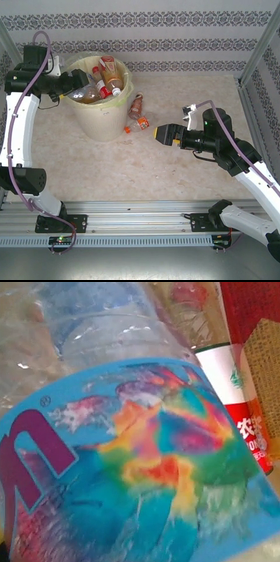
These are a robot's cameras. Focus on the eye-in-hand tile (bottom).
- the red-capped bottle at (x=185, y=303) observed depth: 0.219 m
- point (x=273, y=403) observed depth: 0.175 m
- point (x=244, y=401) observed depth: 0.201 m
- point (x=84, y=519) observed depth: 0.069 m
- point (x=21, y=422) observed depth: 0.082 m
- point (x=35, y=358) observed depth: 0.090 m
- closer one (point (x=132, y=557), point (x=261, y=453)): point (x=132, y=557)
